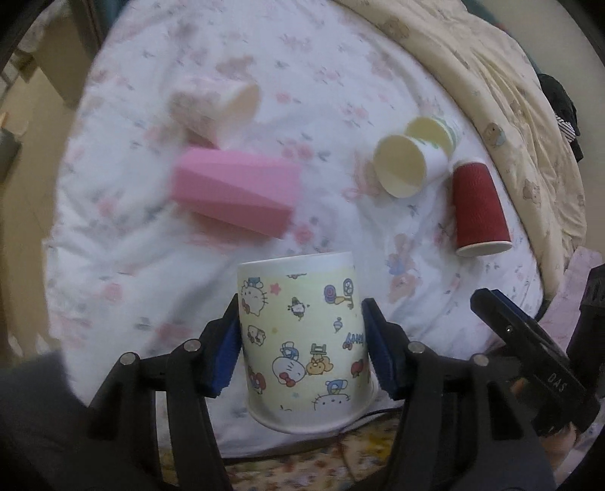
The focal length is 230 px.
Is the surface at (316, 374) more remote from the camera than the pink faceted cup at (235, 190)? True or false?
False.
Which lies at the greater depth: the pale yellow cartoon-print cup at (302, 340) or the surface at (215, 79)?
surface at (215, 79)
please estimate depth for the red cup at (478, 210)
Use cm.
23.3
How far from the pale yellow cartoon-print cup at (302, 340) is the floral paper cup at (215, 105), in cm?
17.4
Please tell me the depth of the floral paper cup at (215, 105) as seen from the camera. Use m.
0.151
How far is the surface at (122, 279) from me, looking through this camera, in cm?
16.1
